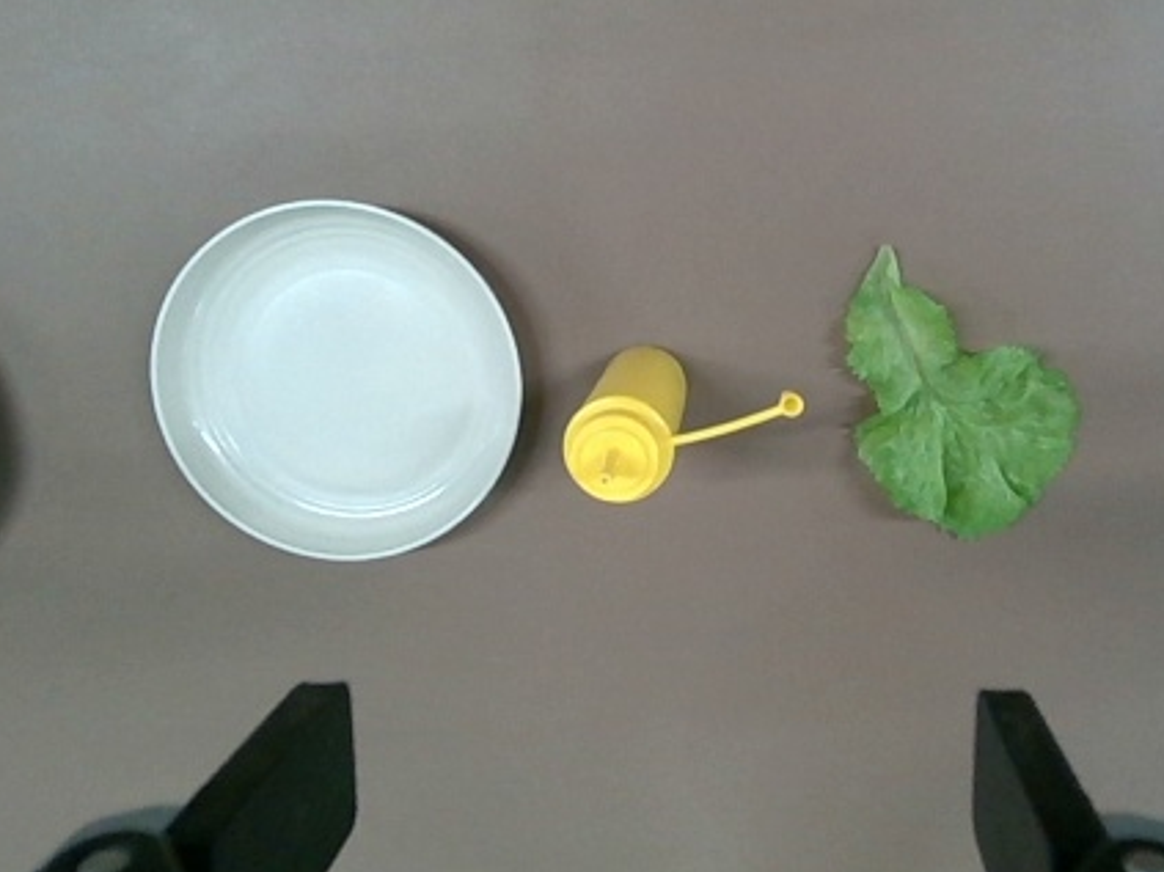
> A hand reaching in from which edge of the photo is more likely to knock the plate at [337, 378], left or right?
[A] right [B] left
B
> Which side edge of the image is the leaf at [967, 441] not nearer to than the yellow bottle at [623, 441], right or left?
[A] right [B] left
B
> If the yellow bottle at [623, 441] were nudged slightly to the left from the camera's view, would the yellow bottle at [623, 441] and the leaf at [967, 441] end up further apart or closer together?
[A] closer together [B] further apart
B
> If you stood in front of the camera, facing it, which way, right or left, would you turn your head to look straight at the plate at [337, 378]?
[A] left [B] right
B
